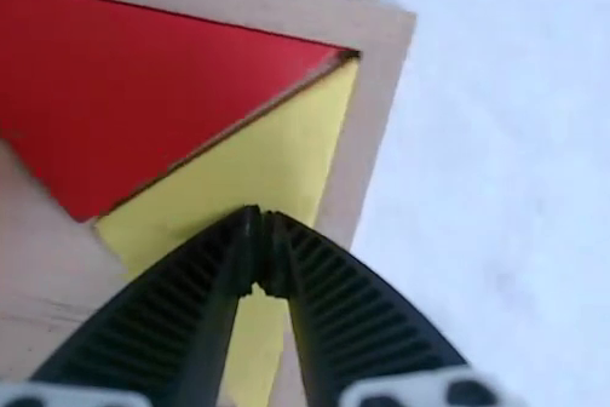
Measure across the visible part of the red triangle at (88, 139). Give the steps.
Real size: about 4.6 cm
Endpoints: (73, 216), (116, 3)
Size in the image = sqrt((116 - 73)^2 + (216 - 3)^2) = 217 px
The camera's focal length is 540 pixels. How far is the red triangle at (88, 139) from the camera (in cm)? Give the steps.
Depth = focal length * real size / size in the image = 540 * 4.6 / 217 = 11.4 cm
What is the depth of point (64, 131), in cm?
11.3
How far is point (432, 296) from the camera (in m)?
0.13
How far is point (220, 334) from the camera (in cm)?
10.2
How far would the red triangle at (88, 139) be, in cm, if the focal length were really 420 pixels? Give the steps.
Depth = focal length * real size / size in the image = 420 * 4.6 / 217 = 8.9 cm
